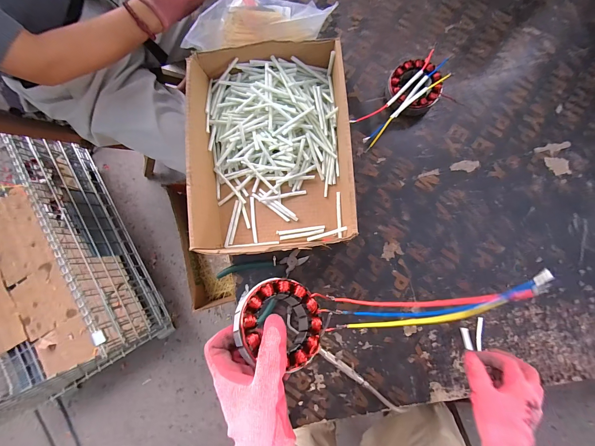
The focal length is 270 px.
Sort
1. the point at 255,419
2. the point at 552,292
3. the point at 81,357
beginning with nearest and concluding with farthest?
the point at 255,419
the point at 552,292
the point at 81,357

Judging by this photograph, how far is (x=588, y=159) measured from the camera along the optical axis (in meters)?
0.451

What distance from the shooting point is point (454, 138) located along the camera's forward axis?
18.77 inches

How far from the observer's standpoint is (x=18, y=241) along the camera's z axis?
1018 millimetres

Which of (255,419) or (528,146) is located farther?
(528,146)

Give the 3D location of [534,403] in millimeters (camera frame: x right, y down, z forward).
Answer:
(289, 220, 332)

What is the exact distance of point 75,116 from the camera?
0.655m

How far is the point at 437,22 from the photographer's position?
0.506m

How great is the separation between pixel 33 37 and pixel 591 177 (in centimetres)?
93.4

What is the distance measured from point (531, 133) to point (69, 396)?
162.0cm

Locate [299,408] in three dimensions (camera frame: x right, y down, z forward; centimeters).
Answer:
(0.3, 30.0, 44.2)

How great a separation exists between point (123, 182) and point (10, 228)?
41.4 centimetres

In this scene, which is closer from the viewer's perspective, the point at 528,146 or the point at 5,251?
the point at 528,146

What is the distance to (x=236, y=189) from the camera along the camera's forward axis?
47.7 cm

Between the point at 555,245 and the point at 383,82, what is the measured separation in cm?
39.7

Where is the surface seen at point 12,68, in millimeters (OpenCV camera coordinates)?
(-465, -252, 444)

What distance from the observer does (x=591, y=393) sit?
0.870 meters

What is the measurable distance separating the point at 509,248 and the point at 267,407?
0.449m

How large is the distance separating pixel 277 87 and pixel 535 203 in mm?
469

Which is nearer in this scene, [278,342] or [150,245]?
[278,342]

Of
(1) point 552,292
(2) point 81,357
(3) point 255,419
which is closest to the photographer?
(3) point 255,419

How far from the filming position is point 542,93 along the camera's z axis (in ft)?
1.543

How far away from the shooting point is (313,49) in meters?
0.433
